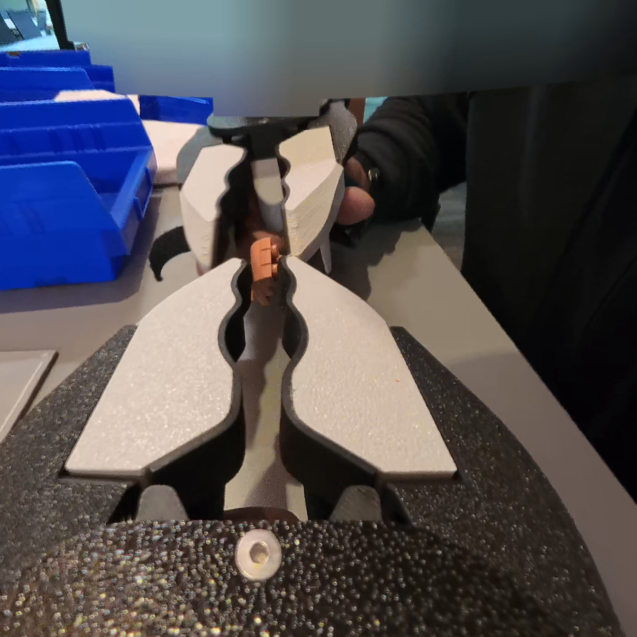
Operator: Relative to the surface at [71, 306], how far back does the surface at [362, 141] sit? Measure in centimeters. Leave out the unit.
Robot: 8.1
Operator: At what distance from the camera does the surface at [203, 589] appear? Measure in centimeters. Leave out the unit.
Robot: 4.6
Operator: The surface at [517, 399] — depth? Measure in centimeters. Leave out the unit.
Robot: 23.8
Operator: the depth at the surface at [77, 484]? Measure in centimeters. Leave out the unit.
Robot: 5.8
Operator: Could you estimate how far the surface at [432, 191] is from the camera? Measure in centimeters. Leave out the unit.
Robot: 39.3
